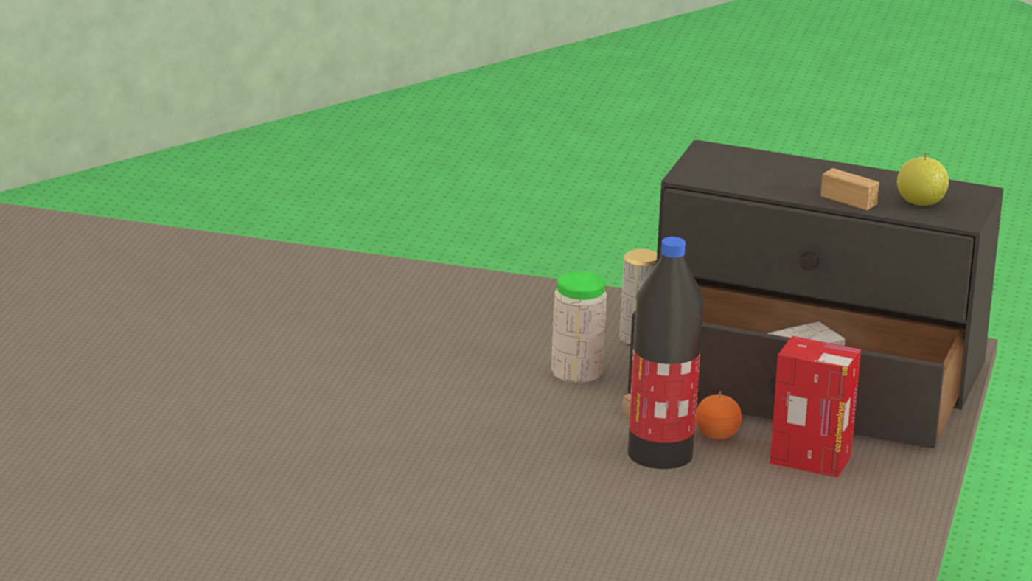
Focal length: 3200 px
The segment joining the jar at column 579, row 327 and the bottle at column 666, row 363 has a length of 0.27 metres.
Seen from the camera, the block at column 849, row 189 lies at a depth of 4.40 metres.
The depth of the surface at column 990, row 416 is 5.79 metres.
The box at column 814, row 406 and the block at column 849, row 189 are 0.35 metres apart.
